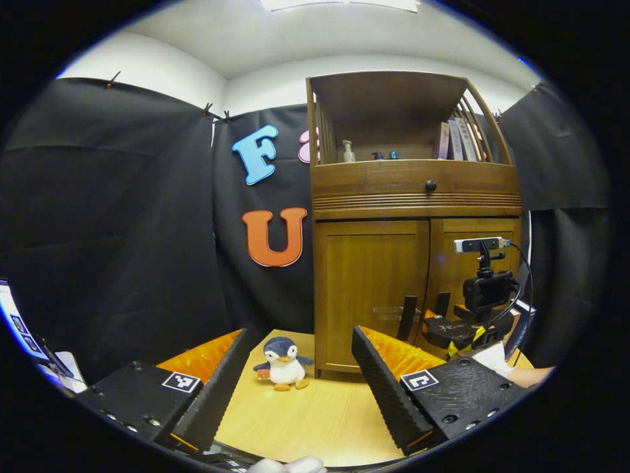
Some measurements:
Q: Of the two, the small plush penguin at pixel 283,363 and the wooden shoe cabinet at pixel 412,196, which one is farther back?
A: The small plush penguin
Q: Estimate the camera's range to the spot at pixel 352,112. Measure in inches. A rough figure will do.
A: 27 inches
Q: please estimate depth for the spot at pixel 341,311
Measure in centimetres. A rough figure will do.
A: 48 centimetres
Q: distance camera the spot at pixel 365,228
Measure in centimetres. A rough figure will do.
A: 45 centimetres
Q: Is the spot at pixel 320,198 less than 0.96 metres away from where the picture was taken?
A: Yes
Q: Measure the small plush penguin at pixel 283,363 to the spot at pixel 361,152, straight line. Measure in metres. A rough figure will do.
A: 0.87 metres
